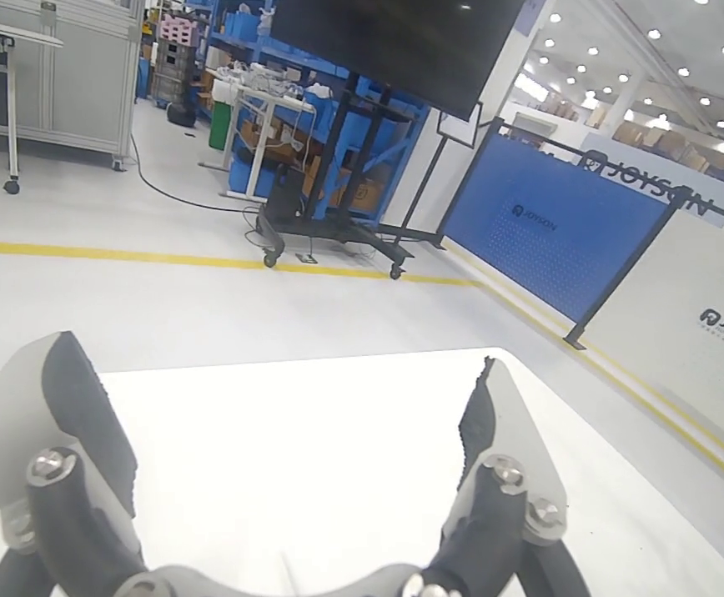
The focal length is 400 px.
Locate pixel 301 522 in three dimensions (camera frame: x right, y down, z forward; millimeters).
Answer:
(-49, 190, 315)

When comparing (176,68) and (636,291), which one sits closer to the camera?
(636,291)

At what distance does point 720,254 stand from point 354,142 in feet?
7.49

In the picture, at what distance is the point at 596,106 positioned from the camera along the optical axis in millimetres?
6329

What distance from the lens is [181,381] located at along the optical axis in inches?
15.18

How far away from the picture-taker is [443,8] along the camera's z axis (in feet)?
7.33

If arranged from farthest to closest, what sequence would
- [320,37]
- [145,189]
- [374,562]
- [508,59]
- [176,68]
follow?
[176,68] > [508,59] > [145,189] > [320,37] > [374,562]

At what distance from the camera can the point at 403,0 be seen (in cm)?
207.5

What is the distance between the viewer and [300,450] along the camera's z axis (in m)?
0.38

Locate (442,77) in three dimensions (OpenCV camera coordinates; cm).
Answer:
(44.9, -125.5, 247.5)

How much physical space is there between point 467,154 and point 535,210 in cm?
78.5

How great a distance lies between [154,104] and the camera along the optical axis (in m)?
5.30

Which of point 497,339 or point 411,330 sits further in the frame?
point 497,339

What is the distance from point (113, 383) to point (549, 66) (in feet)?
24.08

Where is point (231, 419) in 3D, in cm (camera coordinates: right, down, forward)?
(-12.9, 12.0, 37.5)

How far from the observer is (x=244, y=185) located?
3.23 m

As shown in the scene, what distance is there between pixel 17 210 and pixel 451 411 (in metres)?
2.32

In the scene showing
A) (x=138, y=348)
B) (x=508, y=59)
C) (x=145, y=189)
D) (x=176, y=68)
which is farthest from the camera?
(x=176, y=68)

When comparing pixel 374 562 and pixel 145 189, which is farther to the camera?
pixel 145 189

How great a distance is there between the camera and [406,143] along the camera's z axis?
3.24 m

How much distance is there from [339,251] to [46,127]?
2.13 meters

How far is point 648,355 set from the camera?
277.3 centimetres

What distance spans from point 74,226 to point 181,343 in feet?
3.41
